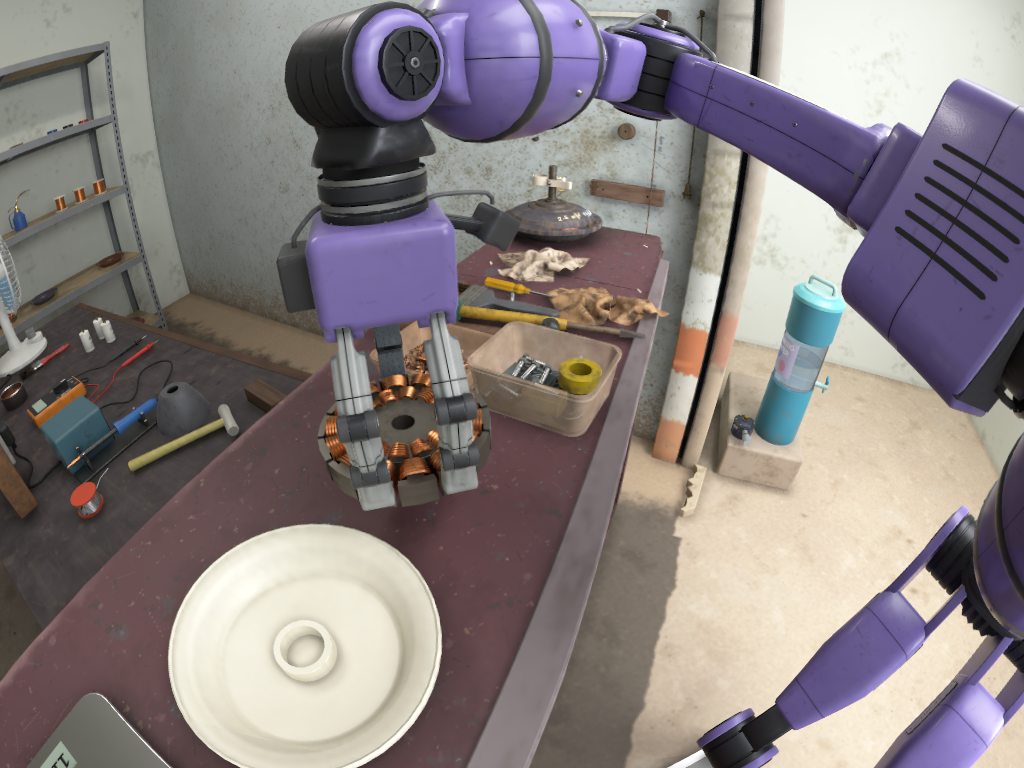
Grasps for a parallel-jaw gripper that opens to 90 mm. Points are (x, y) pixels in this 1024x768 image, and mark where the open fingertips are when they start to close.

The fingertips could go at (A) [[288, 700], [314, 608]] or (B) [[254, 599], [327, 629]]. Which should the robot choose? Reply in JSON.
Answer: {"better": "A", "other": "finger_hits_object"}

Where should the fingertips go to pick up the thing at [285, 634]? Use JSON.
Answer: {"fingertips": [[271, 678], [342, 627]]}

